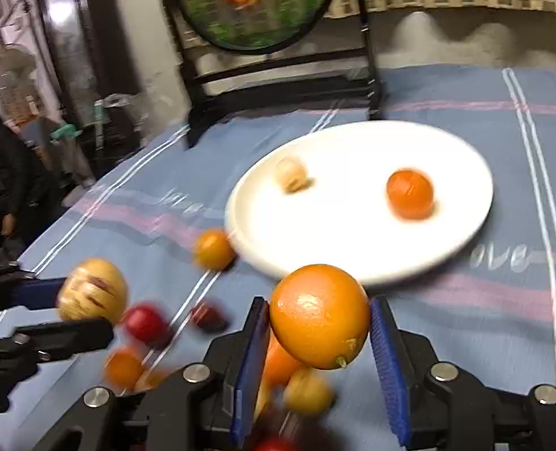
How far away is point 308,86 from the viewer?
1.812ft

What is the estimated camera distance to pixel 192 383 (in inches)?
2.95

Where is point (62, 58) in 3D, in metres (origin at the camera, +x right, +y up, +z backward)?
(-1.225, 0.896, -1.510)

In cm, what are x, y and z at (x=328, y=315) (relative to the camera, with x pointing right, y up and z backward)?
(1.5, -2.8, -10.4)

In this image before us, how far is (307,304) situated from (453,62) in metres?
1.155

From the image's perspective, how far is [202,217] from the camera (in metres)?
0.415

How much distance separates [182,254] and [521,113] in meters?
0.463

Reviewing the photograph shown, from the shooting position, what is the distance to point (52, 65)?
1.581 m

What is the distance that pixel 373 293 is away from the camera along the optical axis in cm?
25.6

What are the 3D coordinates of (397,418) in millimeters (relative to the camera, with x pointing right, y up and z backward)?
(26, -45, -69)

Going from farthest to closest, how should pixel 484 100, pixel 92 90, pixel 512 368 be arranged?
pixel 92 90 > pixel 484 100 > pixel 512 368

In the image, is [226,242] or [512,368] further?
[226,242]

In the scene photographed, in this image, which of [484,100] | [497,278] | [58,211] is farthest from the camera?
[58,211]

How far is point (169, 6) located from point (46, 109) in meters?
1.950

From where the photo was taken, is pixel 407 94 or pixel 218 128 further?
pixel 218 128

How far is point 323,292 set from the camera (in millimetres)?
108

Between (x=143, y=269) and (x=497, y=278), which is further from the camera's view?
(x=143, y=269)

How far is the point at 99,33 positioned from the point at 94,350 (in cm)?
169.7

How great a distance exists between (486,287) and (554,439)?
0.673 ft

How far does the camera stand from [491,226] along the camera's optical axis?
0.265m

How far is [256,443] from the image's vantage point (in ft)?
0.561

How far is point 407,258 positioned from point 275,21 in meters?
0.439

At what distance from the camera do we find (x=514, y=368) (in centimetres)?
16.7
